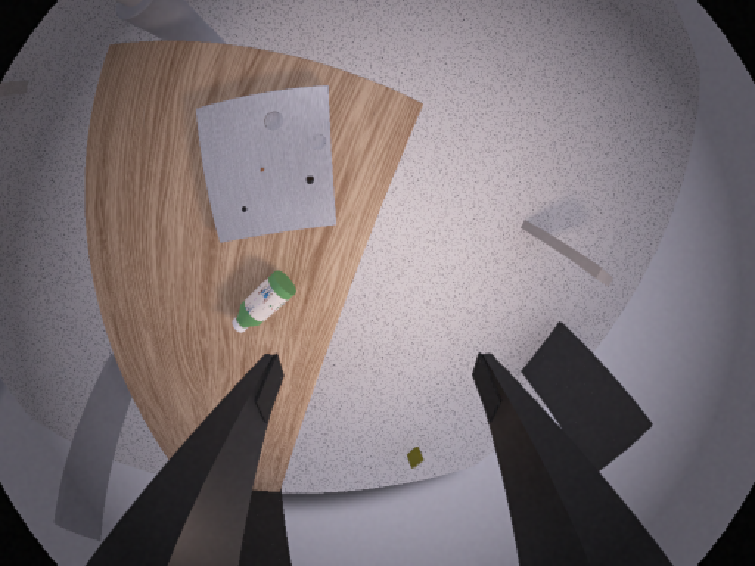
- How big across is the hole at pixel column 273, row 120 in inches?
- 1.1 inches
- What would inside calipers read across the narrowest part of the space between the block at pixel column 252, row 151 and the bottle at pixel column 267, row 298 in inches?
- 2.7 inches
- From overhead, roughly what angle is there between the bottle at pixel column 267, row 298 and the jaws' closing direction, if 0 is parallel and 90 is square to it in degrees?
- 36 deg
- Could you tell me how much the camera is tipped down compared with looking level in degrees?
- 55 deg
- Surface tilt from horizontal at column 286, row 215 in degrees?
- 0 deg
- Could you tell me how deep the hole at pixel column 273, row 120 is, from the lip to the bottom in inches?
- 0.4 inches
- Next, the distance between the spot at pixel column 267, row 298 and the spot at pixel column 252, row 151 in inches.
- 9.2 inches
